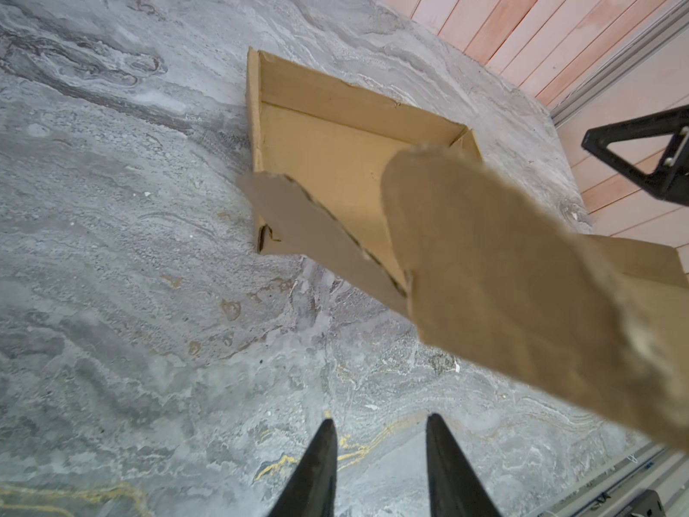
- Tell me if the tool tip is pointed at the box at x=334, y=152 with no more than 3.9 cm of miss.
- nope
- Depth of the box at x=334, y=152 from the viewer? Use a full sentence.
- The distance between the lens and the box at x=334, y=152 is 32.5 cm.
